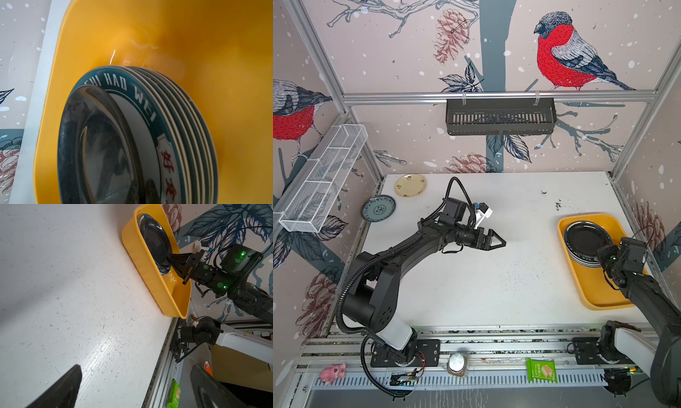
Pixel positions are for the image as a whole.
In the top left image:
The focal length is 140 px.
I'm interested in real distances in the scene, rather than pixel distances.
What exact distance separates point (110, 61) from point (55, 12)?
0.29 metres

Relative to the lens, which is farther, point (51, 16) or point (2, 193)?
point (2, 193)

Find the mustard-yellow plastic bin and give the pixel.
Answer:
(248, 68)

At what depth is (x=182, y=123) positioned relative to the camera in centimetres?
9.1

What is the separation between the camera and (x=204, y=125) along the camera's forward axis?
4.00 inches

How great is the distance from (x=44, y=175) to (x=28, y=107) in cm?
39.5

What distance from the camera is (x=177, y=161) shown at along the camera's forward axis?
8.3 cm

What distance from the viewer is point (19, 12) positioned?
0.39 meters

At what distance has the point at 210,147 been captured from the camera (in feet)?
0.32

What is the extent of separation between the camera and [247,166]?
101 mm

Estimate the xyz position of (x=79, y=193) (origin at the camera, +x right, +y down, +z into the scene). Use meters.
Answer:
(-0.064, 0.097, 0.161)

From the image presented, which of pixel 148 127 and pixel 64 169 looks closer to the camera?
pixel 148 127

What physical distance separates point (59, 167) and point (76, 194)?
1.56 inches

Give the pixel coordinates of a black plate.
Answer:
[98,144]

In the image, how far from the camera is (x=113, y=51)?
0.19 meters

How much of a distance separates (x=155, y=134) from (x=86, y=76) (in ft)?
0.32

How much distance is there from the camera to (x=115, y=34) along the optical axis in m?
0.17

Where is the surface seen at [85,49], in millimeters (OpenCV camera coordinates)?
(-61, -60, 176)

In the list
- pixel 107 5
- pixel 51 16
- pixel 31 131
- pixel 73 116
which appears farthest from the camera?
pixel 31 131
